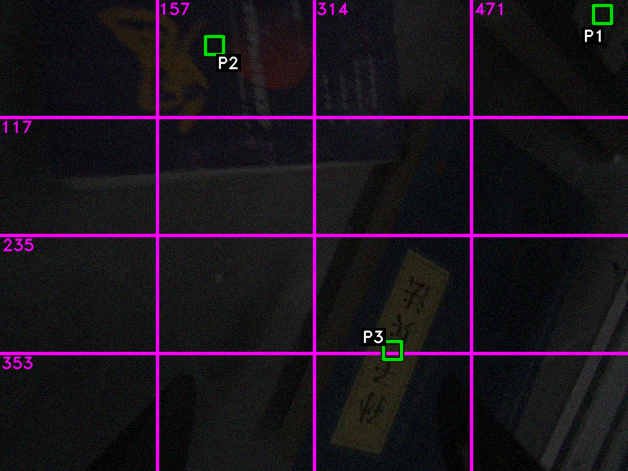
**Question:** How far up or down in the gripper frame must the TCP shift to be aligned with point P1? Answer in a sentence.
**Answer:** I'd say 97 mm up.

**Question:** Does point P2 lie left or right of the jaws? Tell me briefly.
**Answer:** Hmm, left.

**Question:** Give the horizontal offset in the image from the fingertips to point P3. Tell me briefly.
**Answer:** 38 mm to the right, roughly.

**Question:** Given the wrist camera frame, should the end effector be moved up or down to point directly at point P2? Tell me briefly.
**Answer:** Direction: up.

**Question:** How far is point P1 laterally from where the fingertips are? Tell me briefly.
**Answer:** Close to 163 mm to the right.

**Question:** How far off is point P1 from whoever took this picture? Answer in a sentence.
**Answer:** The camera is 184 mm from point P1.

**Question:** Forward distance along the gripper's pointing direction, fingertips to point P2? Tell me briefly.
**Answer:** Around 86 mm to go.

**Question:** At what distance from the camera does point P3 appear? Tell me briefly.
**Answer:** 160 mm from the camera.

